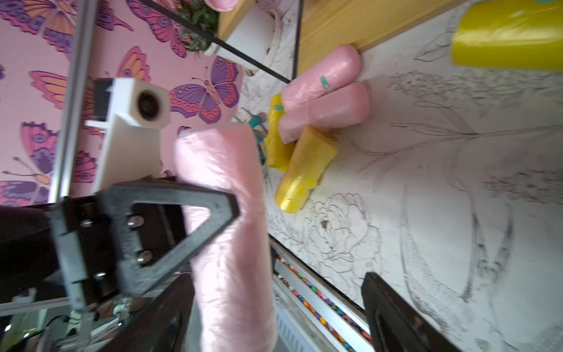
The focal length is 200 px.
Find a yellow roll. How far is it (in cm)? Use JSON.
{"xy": [315, 152], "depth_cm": 29.1}
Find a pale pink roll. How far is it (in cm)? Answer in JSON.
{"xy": [337, 70], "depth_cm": 28.5}
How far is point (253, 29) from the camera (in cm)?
46.4
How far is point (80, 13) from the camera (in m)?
0.45
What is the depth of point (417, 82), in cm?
23.6
